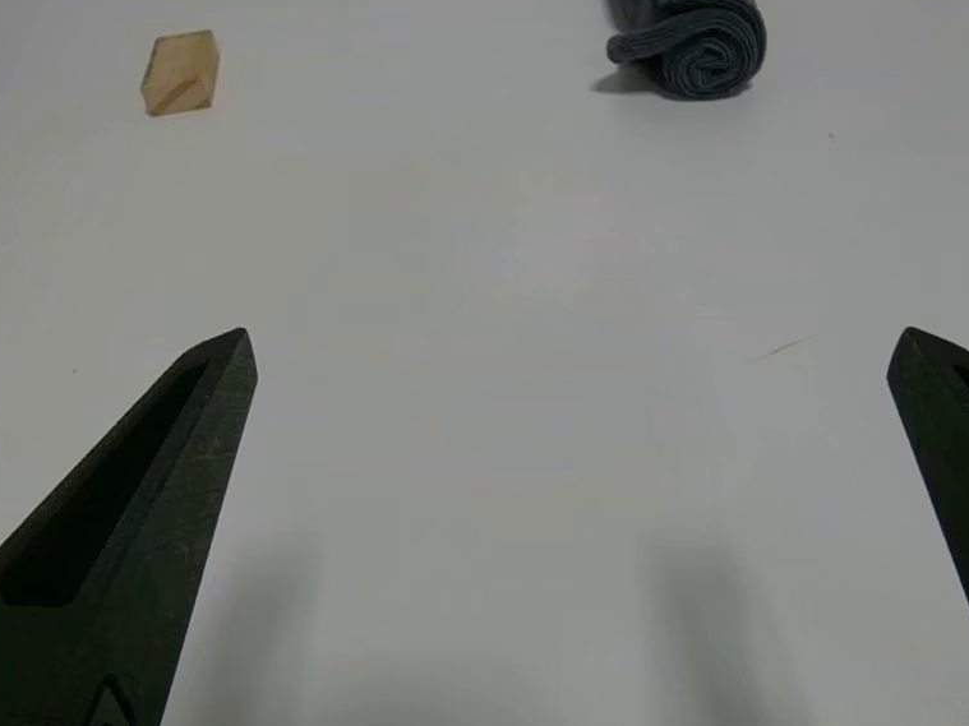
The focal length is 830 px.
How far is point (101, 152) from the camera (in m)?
0.403
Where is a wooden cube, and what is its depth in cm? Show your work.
Location: (181, 70)
Edge pixels: (143, 78), (218, 67)
Size in the image = √((218 - 143)² + (78 - 67)²) = 76 px
Actual size ≈ 3.9 cm
Distance from the camera = focal length × actual size / size in the image = 830 × 3.9 / 76 = 42.6 cm
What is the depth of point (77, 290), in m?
0.324
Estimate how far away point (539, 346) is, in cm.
28.3
